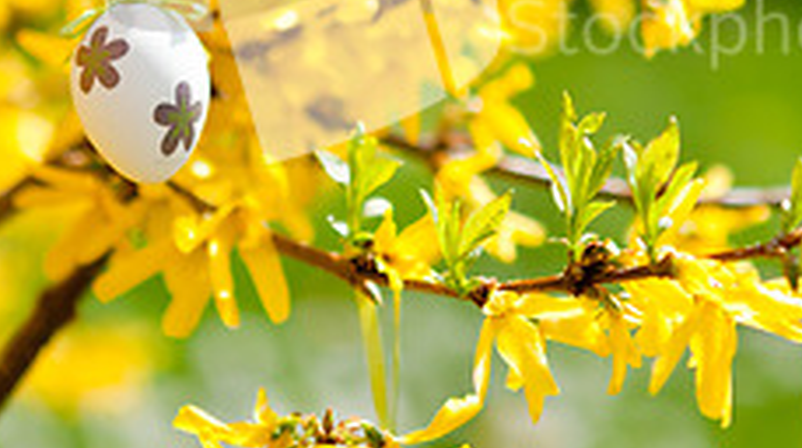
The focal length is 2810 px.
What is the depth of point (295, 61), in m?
0.688
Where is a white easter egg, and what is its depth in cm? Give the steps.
Pixel: (141, 89)
Opposite edges: (131, 1), (152, 180)
Size in the image = √((152 - 131)² + (180 - 1)²) = 180 px
True size ≈ 3.7 cm
Distance from the camera = focal length × true size / size in the image = 2810 × 3.7 / 180 = 57.8 cm
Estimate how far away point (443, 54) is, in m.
0.708
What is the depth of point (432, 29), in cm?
70.5
